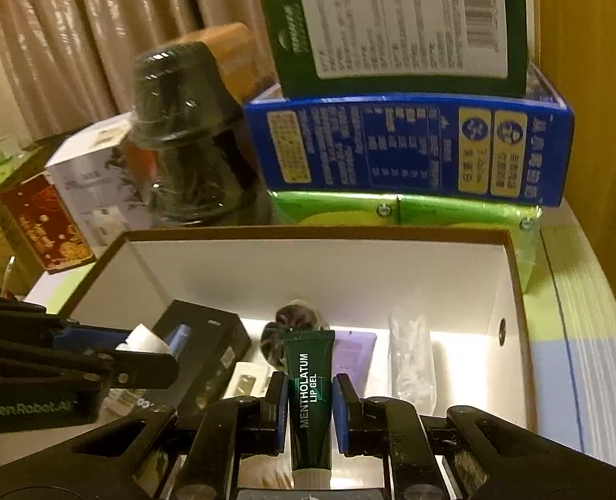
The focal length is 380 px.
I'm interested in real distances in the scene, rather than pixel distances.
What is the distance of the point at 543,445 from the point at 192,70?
0.36m

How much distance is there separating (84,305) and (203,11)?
124.6cm

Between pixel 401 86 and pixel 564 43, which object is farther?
pixel 564 43

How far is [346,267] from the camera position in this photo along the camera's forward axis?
1.004 feet

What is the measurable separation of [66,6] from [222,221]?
146.0cm

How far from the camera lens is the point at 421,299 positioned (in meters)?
0.31

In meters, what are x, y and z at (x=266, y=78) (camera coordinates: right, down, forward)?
(-0.047, -0.195, 0.407)

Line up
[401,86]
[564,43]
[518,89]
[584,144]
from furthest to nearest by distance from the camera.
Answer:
[584,144] > [564,43] > [401,86] > [518,89]

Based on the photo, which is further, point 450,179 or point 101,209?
point 101,209

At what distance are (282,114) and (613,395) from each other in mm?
382

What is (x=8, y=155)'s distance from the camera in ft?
3.50

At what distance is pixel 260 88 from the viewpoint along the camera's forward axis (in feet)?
1.27

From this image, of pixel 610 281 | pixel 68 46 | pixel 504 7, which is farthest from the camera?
pixel 68 46

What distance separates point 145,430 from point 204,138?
30.8cm

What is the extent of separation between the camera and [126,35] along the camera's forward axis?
47.04 inches

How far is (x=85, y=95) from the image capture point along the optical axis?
52.32 inches

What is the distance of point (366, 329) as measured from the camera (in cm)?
34.7

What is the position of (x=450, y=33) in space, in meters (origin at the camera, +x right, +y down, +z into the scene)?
(0.103, -0.162, 0.240)

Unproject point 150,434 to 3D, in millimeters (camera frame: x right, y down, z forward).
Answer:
(-34, 39, 71)

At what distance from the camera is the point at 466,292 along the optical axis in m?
0.29

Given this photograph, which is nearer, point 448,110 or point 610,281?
point 448,110

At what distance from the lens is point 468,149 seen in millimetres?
288

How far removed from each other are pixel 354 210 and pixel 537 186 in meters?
0.17
